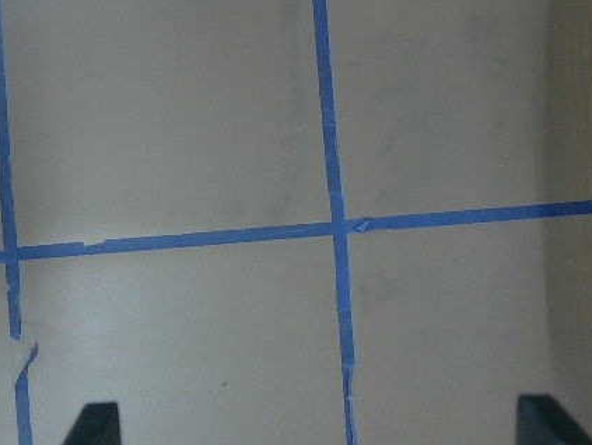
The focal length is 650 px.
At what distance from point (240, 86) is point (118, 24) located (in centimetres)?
10.1

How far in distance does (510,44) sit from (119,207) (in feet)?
1.019

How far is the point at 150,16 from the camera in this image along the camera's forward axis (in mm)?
465

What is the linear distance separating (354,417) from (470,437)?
0.282 ft

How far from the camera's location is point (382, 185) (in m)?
0.479

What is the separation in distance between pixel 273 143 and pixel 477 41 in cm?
16.7

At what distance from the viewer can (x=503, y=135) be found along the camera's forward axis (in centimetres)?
48.0

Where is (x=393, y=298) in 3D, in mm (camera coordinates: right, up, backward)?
(71, -55, -484)

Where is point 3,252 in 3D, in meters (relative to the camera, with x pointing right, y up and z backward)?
(-0.216, -0.022, -0.472)

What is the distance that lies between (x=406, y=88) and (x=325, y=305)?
170 millimetres

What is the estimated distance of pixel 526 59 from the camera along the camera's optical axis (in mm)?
477

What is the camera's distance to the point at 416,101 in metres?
0.476

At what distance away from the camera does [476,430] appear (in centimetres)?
49.2

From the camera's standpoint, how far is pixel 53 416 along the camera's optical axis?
18.93 inches

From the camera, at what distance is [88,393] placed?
18.93 inches

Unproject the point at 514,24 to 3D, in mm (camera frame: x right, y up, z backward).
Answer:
(160, 145, -475)

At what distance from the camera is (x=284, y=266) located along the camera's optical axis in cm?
48.0
